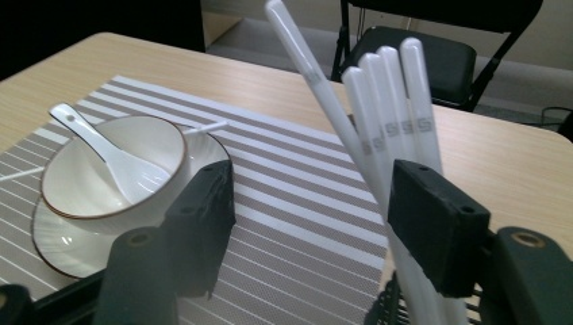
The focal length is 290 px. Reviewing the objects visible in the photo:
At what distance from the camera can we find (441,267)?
0.072m

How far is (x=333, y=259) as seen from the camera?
0.262m

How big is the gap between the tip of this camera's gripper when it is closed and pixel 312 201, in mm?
196

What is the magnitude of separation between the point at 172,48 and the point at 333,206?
0.430 metres

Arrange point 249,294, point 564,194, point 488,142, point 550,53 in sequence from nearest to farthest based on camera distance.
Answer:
point 249,294
point 564,194
point 488,142
point 550,53

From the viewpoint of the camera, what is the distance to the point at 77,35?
4.464 ft

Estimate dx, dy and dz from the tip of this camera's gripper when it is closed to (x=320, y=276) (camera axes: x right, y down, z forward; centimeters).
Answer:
(2.1, 9.3, 13.9)

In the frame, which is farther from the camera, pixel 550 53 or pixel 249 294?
pixel 550 53

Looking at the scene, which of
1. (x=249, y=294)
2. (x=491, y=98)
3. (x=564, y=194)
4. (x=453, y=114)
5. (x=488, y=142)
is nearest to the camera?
(x=249, y=294)

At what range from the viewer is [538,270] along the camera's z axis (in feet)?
0.184

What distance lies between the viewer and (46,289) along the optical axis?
0.247 m

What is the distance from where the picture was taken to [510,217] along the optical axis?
0.289 meters

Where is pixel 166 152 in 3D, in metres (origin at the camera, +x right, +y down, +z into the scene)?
(-0.115, -0.009, 0.283)

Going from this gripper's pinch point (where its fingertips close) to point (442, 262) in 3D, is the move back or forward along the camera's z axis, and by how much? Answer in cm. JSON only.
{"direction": "back", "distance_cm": 4.1}

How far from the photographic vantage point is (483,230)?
0.067 meters

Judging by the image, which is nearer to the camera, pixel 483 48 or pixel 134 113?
pixel 134 113

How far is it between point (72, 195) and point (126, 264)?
244mm

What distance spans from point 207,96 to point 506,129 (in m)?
0.407

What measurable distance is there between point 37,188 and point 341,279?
1.100ft

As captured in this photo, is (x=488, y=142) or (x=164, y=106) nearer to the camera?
(x=488, y=142)

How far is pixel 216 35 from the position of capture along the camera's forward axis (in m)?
1.966

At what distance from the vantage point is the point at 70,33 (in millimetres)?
1334

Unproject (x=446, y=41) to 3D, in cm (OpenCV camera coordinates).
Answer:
(55.8, -41.6, 101.2)

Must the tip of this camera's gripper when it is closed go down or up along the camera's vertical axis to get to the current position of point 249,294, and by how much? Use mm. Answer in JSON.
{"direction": "down", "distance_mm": 104}

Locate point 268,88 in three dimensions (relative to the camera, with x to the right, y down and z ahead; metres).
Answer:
(-0.026, -0.109, 0.443)

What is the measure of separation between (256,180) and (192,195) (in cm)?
24.6

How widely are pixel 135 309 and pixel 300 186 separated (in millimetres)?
272
